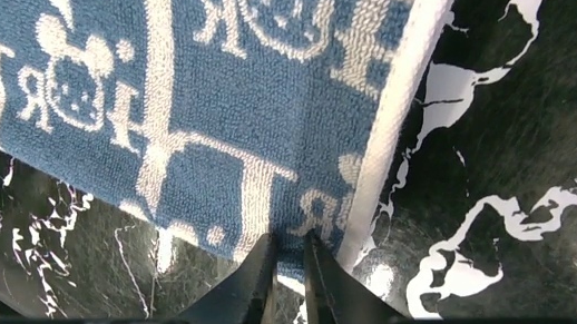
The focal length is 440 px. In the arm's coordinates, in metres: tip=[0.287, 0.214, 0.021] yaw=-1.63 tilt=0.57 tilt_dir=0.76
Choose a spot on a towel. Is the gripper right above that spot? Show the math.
Towel: at (213, 72)
Spot straight below the gripper: (290, 245)
Offset right in the picture ~ -0.022 m
Offset up in the picture ~ 0.057 m
Picture right, in the arm's axes = (cos(yaw), sin(yaw)) = (cos(-1.63), sin(-1.63)) = (-0.059, -0.998)
Picture up, in the arm's axes = (-sin(yaw), cos(yaw)) = (0.998, -0.059)
Move = offset right * picture right + offset up * picture up = -0.022 * (-0.059, -0.998) + 0.057 * (0.998, -0.059) = (0.058, 0.019) m
Target = tip + move = (0.287, 0.214) + (0.058, 0.019) = (0.345, 0.233) m
Distance to move = sqrt(0.058**2 + 0.019**2) = 0.061 m
Lined up (within 0.02 m)? 0.061 >= 0.02, so no
